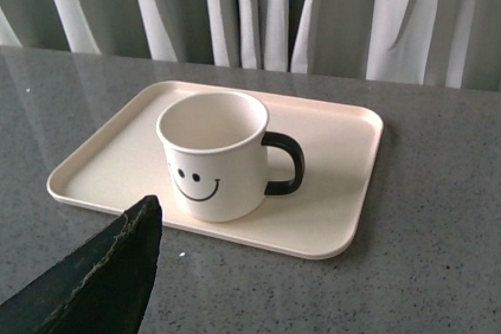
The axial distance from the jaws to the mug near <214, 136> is 30.8 cm.
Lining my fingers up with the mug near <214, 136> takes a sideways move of 11.1 cm to the left.
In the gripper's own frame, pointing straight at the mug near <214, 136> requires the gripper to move down.
